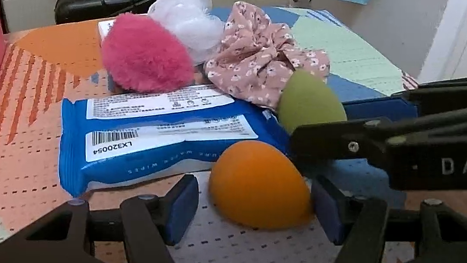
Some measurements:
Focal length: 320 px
**Versus the black suitcase at (x=88, y=0), is the orange egg-shaped sponge further right or further left in the image?**
right

**To get to the orange egg-shaped sponge, what vertical direction in the photo does the black suitcase at (x=88, y=0) need to move in?**
down

**Measured from the camera, is the orange egg-shaped sponge farther or closer than the black suitcase at (x=88, y=0)?**
closer

**Quick one: the orange egg-shaped sponge wider than 10cm? (Y/N)**
N

